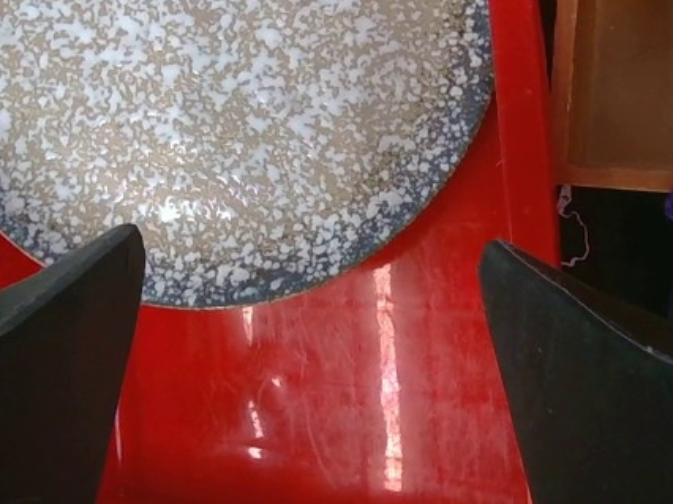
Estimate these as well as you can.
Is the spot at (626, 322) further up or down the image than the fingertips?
down

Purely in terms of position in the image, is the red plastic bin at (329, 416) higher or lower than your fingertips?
lower

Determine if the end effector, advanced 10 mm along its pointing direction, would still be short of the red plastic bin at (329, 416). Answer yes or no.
yes

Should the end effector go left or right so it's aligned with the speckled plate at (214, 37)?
left

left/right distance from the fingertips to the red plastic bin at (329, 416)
10 mm to the right

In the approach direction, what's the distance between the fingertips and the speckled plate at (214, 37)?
138 mm

